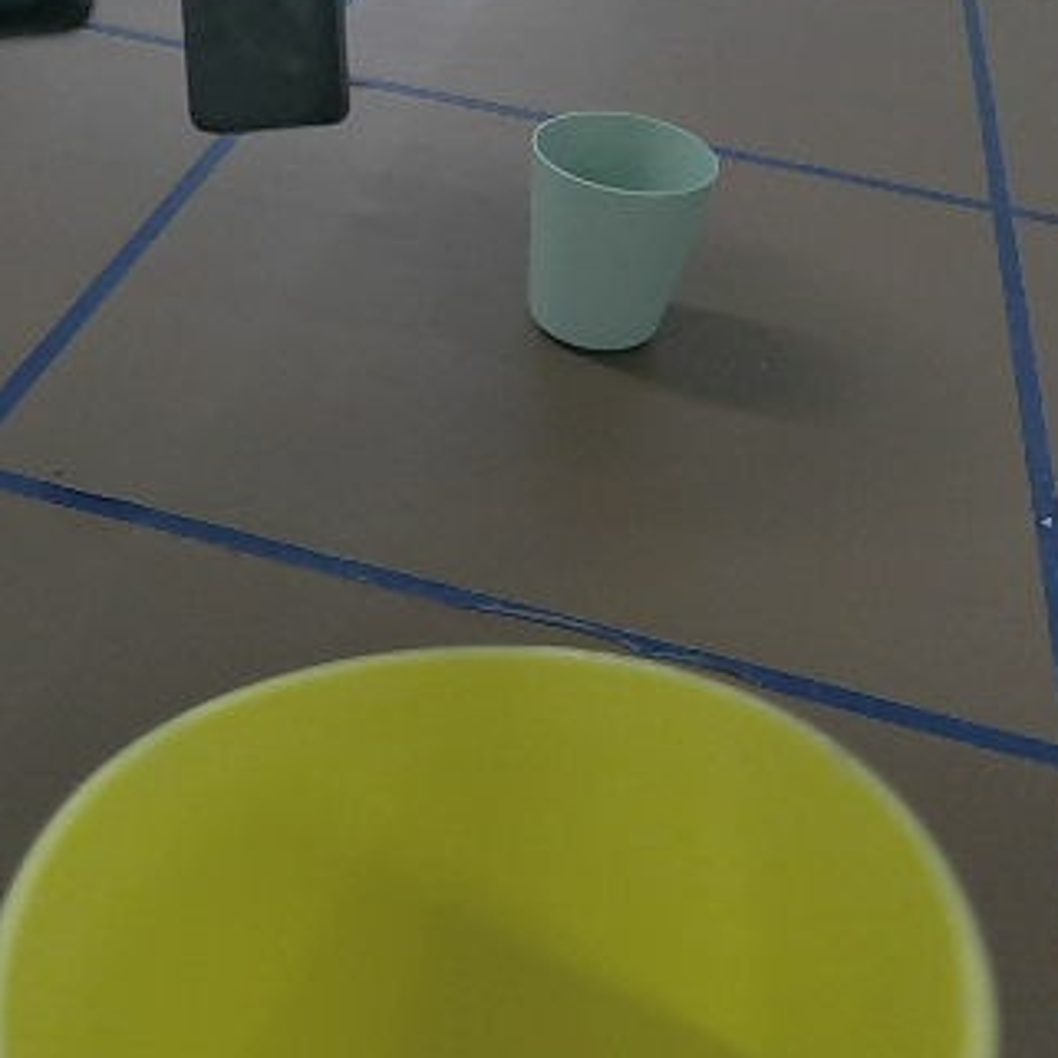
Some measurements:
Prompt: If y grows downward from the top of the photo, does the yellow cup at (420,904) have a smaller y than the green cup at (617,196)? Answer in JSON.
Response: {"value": "no"}

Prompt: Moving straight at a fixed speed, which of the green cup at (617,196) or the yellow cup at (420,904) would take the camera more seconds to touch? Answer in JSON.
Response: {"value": "the green cup"}

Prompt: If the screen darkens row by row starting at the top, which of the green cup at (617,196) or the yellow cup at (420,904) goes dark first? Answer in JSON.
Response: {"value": "the green cup"}

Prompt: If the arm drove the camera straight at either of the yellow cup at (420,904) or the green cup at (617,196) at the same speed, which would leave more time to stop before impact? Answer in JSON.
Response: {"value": "the green cup"}

